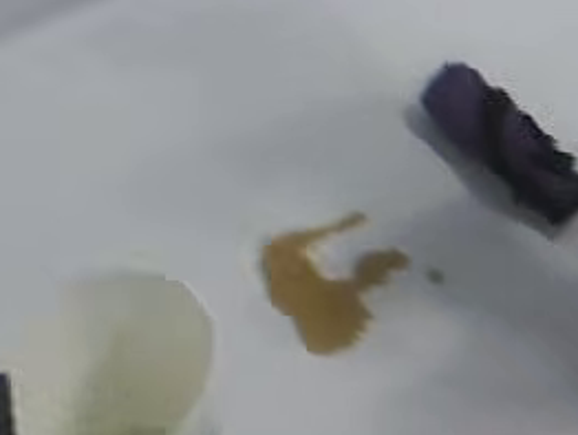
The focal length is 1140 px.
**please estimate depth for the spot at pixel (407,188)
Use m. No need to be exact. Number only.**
0.66

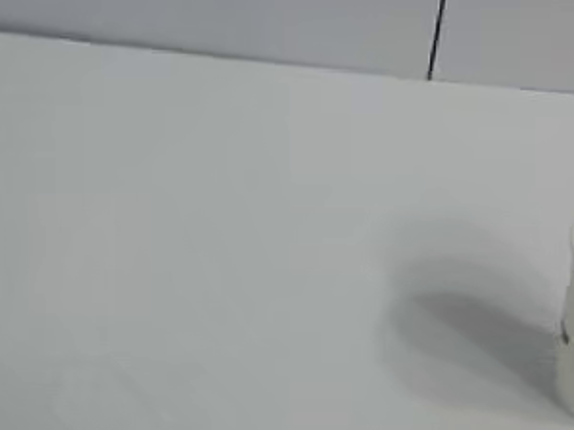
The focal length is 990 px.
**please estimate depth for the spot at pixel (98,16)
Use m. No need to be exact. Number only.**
0.88

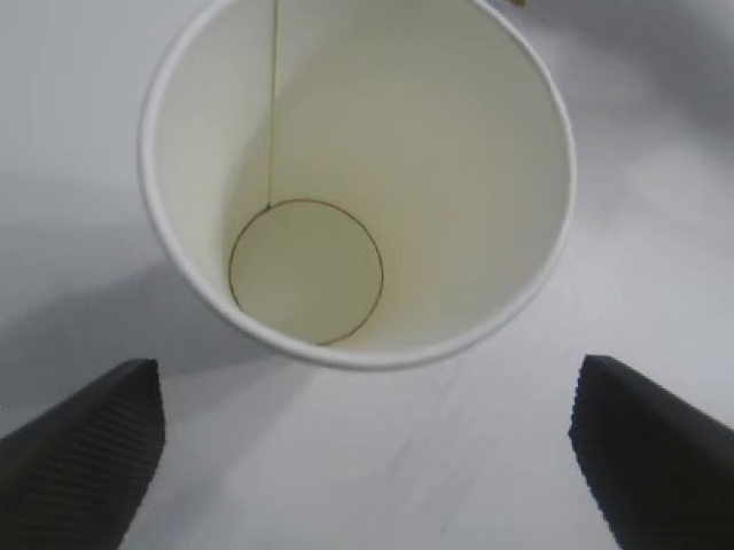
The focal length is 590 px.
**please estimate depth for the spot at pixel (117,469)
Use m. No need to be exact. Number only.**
0.10

